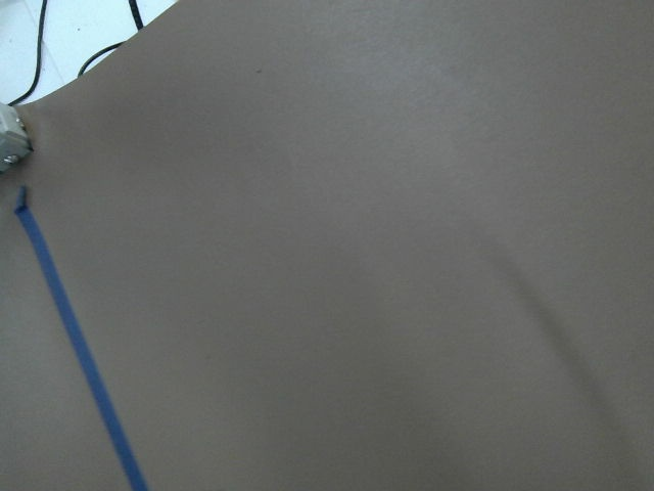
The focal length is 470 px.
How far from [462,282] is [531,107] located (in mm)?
101

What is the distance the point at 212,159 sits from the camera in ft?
0.972

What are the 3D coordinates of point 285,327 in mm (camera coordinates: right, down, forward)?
(-24, 48, 269)

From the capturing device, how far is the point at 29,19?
48.4 cm

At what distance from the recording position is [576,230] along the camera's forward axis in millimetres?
239

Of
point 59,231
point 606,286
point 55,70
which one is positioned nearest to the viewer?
point 606,286

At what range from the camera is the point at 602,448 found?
220 millimetres

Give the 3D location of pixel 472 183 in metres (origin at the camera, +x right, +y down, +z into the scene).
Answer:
(0.078, -0.033, 0.256)

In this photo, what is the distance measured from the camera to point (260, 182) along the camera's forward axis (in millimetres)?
287

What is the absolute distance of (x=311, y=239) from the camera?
27.4 cm

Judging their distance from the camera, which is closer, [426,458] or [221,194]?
[426,458]

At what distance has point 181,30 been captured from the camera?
0.315 metres

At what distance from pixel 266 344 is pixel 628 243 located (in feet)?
0.644

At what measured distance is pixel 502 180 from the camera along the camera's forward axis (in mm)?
252

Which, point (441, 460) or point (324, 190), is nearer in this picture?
point (441, 460)

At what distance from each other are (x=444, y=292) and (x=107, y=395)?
21.1cm

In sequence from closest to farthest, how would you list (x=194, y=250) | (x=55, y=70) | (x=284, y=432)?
(x=284, y=432) → (x=194, y=250) → (x=55, y=70)

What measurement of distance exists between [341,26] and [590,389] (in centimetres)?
24.1

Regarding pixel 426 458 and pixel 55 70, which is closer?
pixel 426 458

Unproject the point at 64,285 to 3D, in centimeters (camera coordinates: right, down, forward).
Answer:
(-17.2, 2.7, 30.9)

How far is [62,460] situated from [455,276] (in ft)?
0.863

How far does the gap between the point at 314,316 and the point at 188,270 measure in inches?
3.34

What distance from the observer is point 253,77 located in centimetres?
29.7
